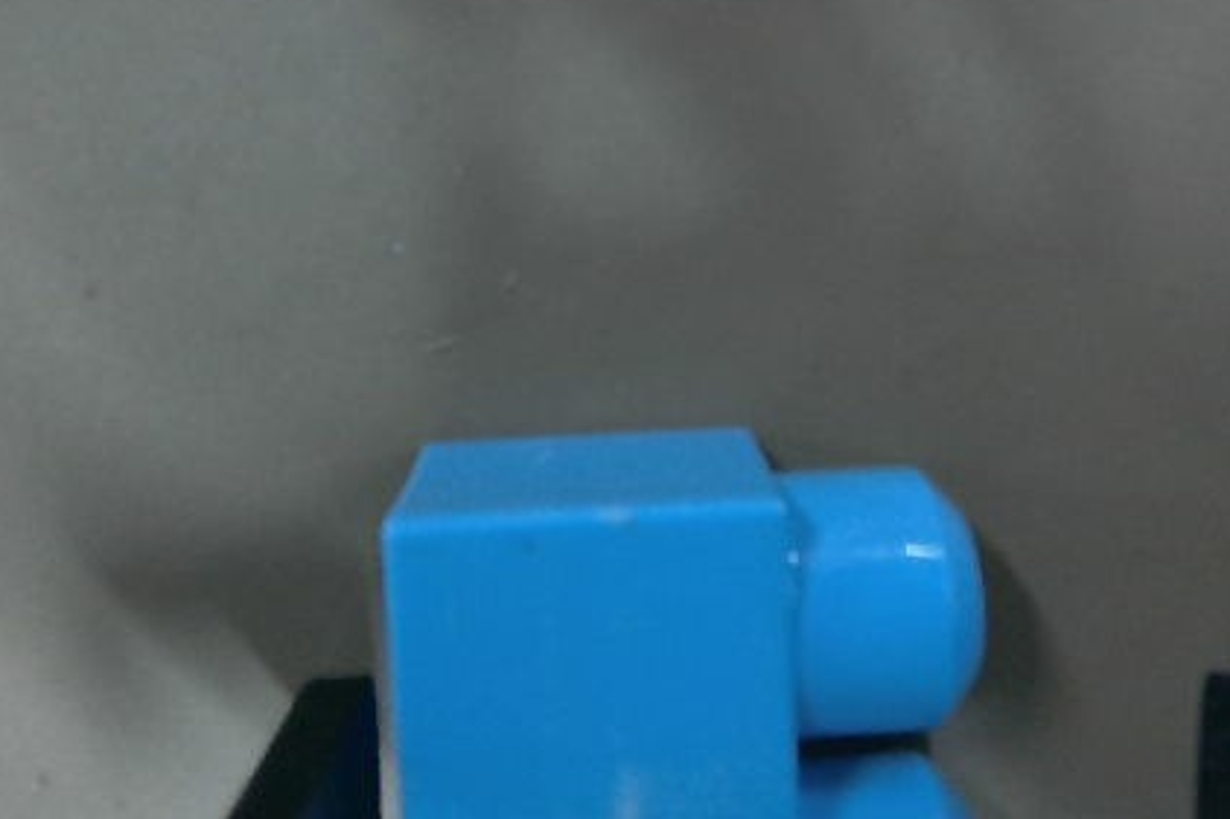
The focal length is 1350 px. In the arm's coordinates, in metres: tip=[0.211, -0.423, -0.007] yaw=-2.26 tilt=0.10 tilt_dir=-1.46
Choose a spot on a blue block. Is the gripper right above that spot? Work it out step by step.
Blue block: at (631, 619)
Spot straight below the gripper: (797, 702)
Gap right in the picture ≈ -0.020 m
Gap up in the picture ≈ 0.023 m
Picture right, in the arm's axes = (cos(yaw), sin(yaw)) = (cos(-2.26), sin(-2.26)) = (-0.636, -0.772)
Picture up, in the arm's axes = (-sin(yaw), cos(yaw)) = (0.772, -0.636)
Move = gap right · picture right + gap up · picture up = -0.020 · (-0.636, -0.772) + 0.023 · (0.772, -0.636) = (0.030, 0.001) m
Target = tip + move = (0.211, -0.423) + (0.030, 0.001) = (0.241, -0.422) m
Distance to move = √(0.030² + 0.001²) = 0.030 m
Lined up (within 0.02 m)? 0.030 ≥ 0.02, so no
